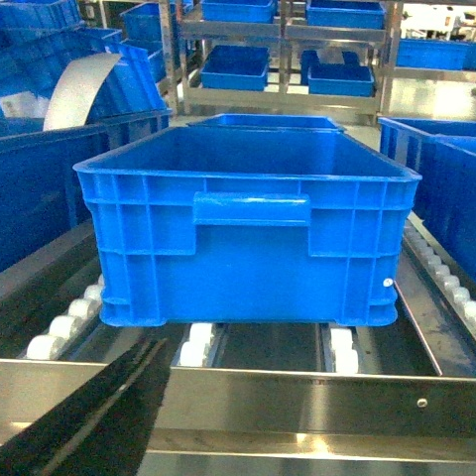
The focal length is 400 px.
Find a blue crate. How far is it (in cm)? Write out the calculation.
Pixel: (207, 212)
Opposite edges: (94, 226), (403, 225)
Span in pixels = √((403 - 94)² + (226 - 225)²) = 309 px
Physical span ≈ 29.0 cm
Distance from the camera = focal length × physical span / span in pixels = 400 × 29.0 / 309 = 37.5 cm
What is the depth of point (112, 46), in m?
0.858
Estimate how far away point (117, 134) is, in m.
0.794
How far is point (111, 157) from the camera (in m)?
0.414
